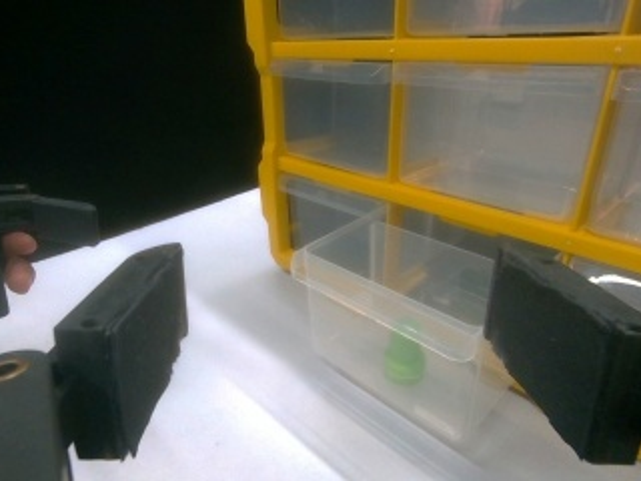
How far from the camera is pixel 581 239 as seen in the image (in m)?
0.237

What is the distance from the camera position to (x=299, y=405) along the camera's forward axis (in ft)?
0.949

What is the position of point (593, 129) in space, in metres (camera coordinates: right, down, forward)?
(0.136, -0.055, 0.223)

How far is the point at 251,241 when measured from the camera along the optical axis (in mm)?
508

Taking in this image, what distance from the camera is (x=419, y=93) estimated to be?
284 mm

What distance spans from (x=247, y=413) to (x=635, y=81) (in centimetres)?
27.6

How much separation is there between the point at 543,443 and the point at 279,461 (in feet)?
0.510

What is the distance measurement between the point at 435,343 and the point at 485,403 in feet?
0.209

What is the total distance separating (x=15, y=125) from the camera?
1.434 feet

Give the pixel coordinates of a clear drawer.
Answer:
(391, 321)

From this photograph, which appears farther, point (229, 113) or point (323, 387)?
point (229, 113)

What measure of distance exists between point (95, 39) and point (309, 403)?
17.56 inches

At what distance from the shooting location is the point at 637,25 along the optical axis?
7.95 inches

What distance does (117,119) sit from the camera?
0.505 meters

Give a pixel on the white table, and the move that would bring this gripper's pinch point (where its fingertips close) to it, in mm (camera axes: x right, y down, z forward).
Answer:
(213, 249), offset (-125, 4, 377)

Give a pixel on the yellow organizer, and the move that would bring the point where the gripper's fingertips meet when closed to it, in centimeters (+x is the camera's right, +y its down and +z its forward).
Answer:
(267,129), offset (-5.0, -10.6, 27.7)

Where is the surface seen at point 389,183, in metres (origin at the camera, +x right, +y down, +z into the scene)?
(0.050, -0.042, 0.320)

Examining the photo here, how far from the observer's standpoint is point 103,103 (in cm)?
48.9

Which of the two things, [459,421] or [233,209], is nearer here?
[459,421]

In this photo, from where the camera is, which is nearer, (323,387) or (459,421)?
(459,421)
